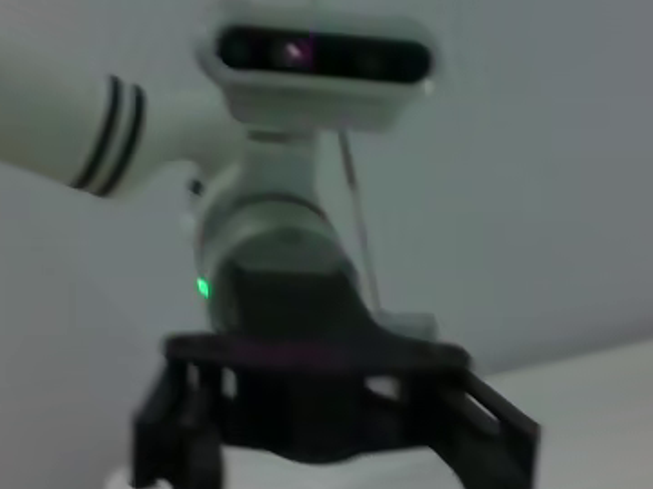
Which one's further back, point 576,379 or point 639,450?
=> Point 576,379
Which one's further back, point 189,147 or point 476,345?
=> Point 476,345
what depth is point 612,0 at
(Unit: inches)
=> ~33.0 in
